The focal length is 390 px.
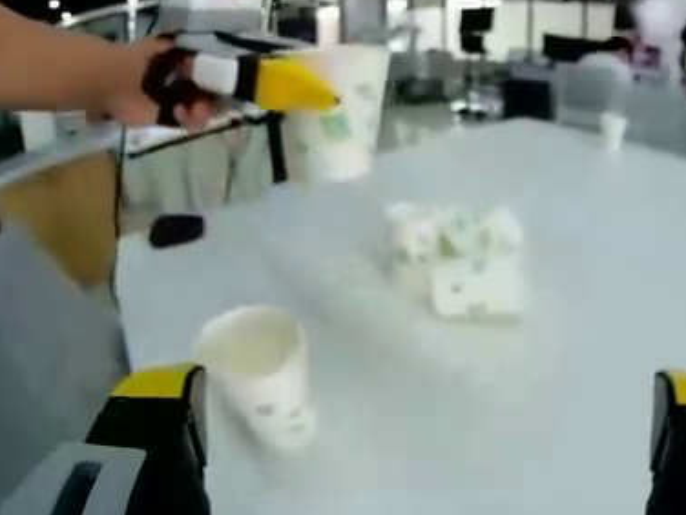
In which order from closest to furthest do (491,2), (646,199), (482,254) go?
(482,254)
(646,199)
(491,2)

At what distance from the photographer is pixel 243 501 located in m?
0.226

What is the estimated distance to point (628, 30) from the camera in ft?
6.359

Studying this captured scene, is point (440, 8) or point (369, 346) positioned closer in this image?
point (369, 346)

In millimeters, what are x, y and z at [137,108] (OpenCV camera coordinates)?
(-168, -107, 259)

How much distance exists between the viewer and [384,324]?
375mm

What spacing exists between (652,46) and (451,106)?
337.1 centimetres

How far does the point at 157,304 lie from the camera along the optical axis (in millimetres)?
434

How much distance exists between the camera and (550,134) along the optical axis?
3.092 feet

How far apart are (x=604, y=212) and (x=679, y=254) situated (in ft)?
0.501

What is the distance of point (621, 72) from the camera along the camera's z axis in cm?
167.8

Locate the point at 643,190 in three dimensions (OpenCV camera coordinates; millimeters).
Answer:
(556, -111, 558)

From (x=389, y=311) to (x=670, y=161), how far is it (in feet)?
2.802

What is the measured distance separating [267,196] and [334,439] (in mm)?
509

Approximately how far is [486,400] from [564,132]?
976 millimetres

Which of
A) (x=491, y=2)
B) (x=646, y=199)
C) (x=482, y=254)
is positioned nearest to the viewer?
(x=482, y=254)

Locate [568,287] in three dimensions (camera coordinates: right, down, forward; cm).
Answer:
(24.3, 4.0, 37.3)

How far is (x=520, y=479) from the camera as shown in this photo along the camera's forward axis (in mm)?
211

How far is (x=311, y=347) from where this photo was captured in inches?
14.04

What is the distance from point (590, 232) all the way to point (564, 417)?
12.93 inches

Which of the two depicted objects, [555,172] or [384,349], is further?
[555,172]

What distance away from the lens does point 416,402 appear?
287 mm

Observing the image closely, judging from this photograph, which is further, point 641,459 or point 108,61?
point 108,61
